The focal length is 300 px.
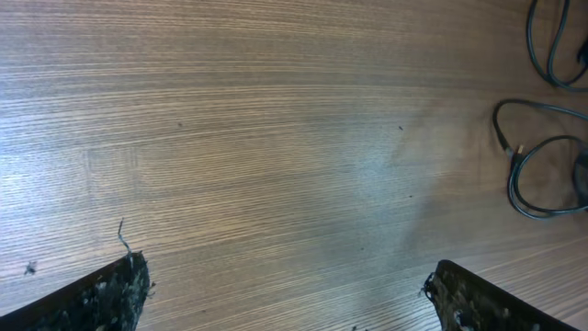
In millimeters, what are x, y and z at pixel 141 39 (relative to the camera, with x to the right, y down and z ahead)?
(-138, -114, 264)

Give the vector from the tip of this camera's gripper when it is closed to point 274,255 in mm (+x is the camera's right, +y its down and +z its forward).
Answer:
(-21, 61, 224)

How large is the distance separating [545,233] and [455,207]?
218 mm

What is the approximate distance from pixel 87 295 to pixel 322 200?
0.281 m

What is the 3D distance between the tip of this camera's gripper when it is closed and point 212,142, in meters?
0.218

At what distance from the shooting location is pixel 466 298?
78 mm

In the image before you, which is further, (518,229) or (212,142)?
(518,229)

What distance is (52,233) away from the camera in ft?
0.808

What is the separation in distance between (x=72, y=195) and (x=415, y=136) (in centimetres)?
37.5

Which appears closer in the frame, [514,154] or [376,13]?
[376,13]

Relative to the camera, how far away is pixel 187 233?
0.938ft

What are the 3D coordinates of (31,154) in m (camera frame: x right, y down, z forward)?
(-0.213, -0.010, 0.239)

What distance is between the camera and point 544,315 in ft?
0.204

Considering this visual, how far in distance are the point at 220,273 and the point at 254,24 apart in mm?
254

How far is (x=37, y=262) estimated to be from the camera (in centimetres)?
24.3

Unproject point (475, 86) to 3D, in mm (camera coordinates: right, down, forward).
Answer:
(257, -113, 419)

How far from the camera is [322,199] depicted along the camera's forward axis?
1.106ft

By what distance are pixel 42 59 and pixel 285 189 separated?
0.784 feet

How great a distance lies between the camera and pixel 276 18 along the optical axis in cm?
30.9

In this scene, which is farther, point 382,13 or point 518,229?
point 518,229

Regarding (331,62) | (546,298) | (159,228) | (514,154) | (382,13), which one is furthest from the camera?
(546,298)

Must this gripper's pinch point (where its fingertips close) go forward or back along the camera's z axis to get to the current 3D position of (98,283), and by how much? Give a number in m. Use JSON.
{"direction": "back", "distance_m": 0.024}

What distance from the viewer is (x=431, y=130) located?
39.3cm

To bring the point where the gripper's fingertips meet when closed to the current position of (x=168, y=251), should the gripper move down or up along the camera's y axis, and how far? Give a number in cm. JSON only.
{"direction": "down", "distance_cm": 4.7}

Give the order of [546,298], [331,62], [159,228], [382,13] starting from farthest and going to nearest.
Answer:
[546,298], [382,13], [331,62], [159,228]

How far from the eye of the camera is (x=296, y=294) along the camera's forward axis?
1.084 feet

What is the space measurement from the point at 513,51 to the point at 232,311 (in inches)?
20.81
